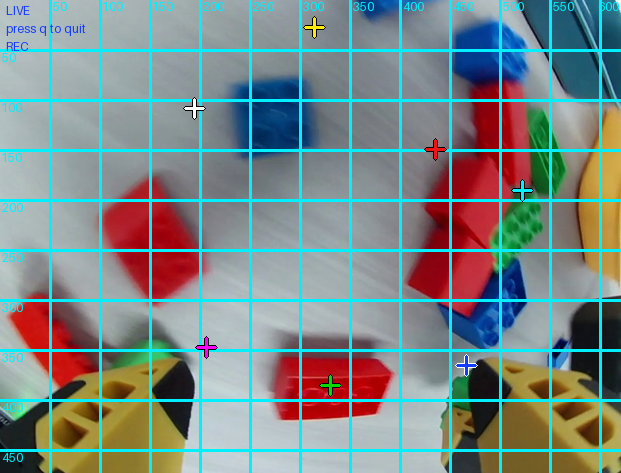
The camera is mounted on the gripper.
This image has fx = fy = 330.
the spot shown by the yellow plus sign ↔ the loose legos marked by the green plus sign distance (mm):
189
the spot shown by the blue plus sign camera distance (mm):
233
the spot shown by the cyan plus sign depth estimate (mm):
214
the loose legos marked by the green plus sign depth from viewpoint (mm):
161
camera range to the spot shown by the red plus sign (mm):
182
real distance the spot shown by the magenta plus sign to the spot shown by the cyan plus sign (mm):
242
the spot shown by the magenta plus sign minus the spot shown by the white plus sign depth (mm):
20
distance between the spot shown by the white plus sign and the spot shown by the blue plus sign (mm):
263
